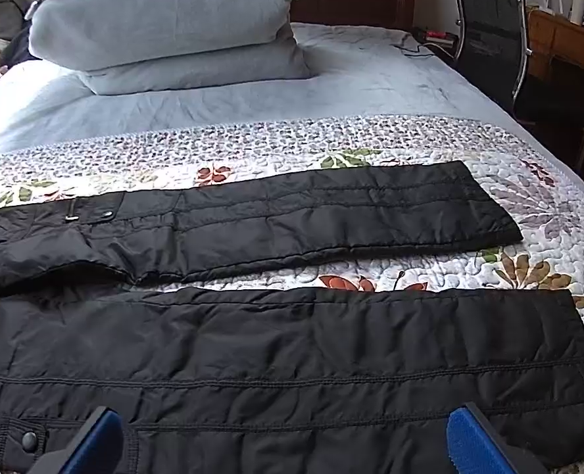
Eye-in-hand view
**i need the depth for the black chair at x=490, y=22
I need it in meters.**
Roughly 1.186 meters.

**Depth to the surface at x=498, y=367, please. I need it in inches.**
Approximately 12.6 inches.

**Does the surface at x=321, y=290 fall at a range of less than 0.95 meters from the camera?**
Yes

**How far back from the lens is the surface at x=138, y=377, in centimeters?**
Around 32.2 centimeters.

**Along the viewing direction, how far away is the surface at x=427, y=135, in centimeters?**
74.1 centimeters or so.

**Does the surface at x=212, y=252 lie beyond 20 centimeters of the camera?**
Yes

